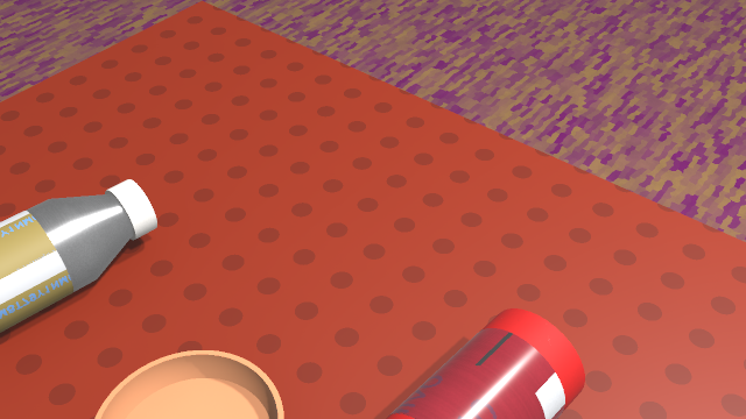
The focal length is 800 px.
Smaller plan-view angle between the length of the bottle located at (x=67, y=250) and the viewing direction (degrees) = 49
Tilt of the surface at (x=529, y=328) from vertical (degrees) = 86
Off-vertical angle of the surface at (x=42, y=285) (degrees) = 9
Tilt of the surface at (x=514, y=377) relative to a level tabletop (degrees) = 20
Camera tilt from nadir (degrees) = 47
